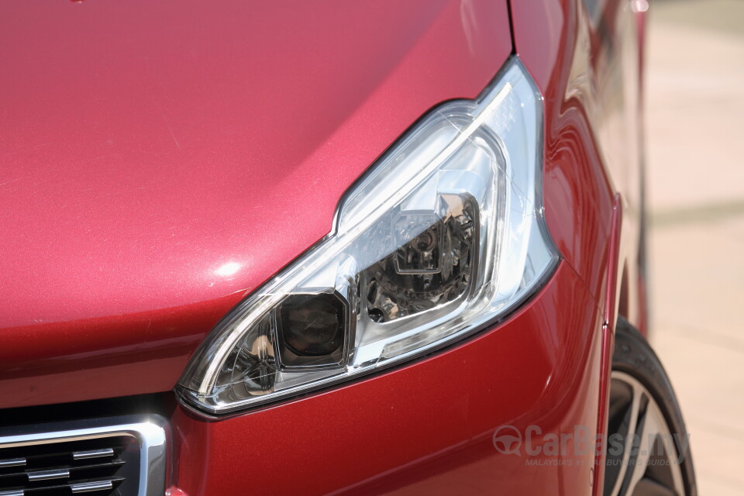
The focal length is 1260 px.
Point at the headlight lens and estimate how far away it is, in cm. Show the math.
Position in the image: (398, 260)
Opposite edges: (212, 411), (541, 136)
Span in the image = sqrt((541 - 212)^2 + (411 - 136)^2) = 429 px
Real span ≈ 44.0 cm
Distance = focal length * real span / span in the image = 1260 * 44.0 / 429 = 129.2 cm
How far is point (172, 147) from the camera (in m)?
1.323
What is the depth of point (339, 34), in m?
1.418
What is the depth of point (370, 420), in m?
1.246
